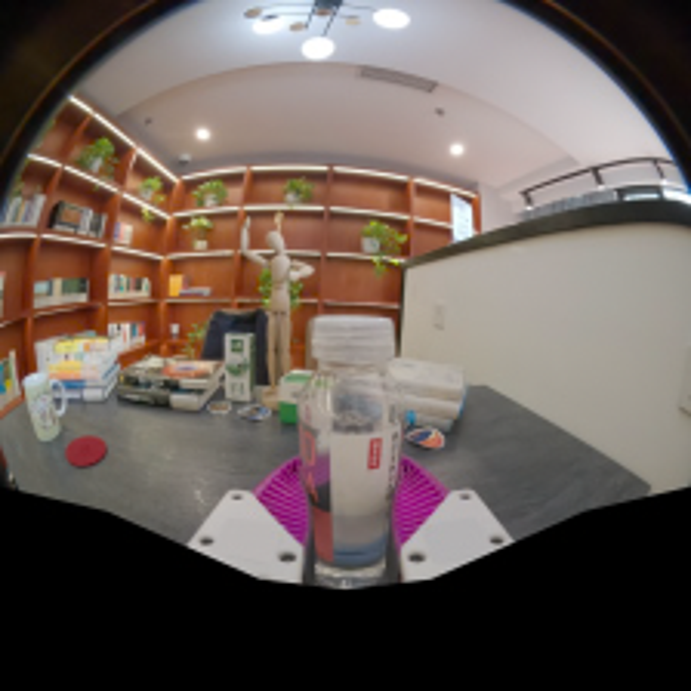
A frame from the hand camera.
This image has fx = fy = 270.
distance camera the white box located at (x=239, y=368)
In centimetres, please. 48.5 cm.
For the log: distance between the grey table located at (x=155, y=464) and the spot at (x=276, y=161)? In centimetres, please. 261.9 cm.
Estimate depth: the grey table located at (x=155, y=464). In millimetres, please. 250 mm.
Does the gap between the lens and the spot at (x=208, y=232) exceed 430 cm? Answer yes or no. No.
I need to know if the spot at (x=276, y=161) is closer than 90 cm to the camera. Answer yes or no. No.
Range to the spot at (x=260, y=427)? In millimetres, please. 407 mm.
